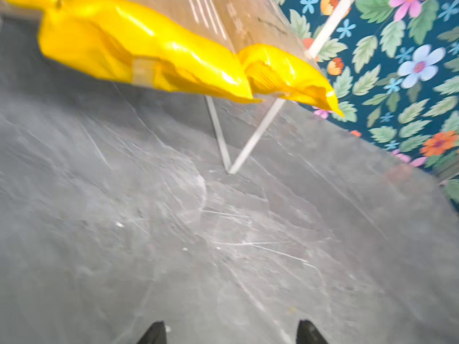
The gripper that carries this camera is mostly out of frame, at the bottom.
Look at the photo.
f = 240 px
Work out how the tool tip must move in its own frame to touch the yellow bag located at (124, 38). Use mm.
44 to the left, 98 up, 56 forward
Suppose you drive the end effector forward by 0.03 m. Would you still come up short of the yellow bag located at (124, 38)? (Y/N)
Y
